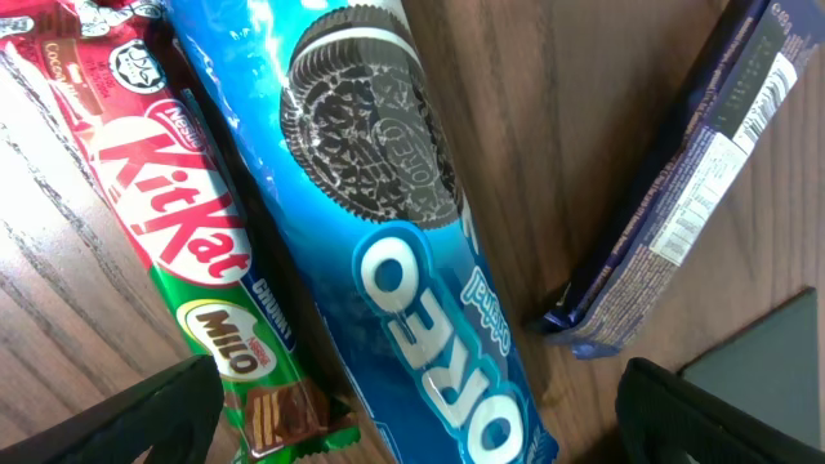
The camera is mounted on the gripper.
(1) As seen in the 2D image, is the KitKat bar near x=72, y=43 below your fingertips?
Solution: no
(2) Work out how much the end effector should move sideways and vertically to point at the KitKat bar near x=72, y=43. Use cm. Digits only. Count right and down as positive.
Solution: [-6.4, -7.0]
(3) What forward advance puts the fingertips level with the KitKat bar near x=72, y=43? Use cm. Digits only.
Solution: 1.5
